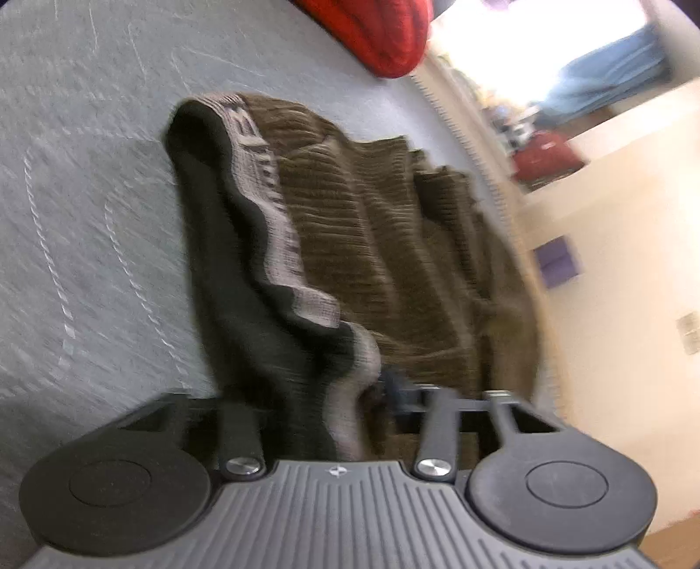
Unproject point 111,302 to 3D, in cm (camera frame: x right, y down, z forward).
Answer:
(-6.3, 0.3, 7.4)

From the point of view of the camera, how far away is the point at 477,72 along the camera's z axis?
1173 millimetres

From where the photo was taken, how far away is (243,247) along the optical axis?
0.351ft

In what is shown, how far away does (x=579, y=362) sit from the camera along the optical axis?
1.137 m

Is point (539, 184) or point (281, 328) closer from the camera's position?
point (281, 328)

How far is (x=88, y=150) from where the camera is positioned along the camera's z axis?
74 mm

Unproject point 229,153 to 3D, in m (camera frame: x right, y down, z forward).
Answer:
(-0.042, -0.051, 0.108)

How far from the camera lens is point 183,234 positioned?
0.100 m

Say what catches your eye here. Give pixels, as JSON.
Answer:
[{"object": "waistband", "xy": [285, 245]}]

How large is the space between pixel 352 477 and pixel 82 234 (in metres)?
0.094

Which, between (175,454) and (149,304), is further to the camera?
(149,304)

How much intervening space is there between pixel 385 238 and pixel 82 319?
0.482ft

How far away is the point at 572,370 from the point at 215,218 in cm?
152.7

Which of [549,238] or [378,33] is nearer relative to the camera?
[378,33]

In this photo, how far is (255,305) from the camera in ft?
0.333

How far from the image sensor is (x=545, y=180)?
132.0cm

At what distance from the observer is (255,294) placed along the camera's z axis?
0.103 meters

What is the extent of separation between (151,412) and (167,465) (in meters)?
0.022
